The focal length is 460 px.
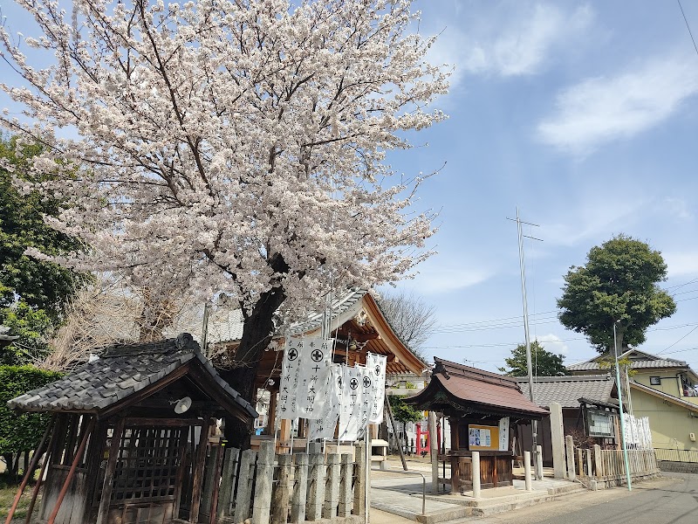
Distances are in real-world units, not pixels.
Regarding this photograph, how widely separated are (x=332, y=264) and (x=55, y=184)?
5.57 m

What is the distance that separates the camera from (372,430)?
18.4m

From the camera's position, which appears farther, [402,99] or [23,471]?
[23,471]

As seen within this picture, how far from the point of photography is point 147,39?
8.11 metres

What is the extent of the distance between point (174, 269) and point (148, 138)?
2.89 m

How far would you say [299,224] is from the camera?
9.09m

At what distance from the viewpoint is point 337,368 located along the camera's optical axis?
34.1 ft

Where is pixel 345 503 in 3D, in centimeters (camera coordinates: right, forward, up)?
(-6, 903, -469)

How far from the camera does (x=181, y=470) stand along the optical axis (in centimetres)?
757

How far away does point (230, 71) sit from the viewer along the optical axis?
9414 millimetres

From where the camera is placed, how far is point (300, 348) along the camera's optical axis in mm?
9875

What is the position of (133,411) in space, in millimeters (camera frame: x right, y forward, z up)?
(-3424, 7359, -2373)

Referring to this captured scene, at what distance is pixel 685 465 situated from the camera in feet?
103

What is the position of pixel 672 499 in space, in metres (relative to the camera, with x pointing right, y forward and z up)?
(11.33, 16.27, -8.33)

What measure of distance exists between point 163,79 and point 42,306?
50.7 feet

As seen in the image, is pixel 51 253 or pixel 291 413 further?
pixel 51 253

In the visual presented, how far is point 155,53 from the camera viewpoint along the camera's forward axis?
769 centimetres

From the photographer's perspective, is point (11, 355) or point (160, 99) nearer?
point (160, 99)

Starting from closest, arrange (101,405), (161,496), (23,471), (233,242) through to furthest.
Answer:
(101,405) < (161,496) < (233,242) < (23,471)

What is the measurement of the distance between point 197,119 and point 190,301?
926 cm

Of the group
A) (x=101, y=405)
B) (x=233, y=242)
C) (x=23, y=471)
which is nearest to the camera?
(x=101, y=405)

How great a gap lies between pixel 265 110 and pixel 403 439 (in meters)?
24.8

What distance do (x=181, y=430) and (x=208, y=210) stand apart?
388 cm
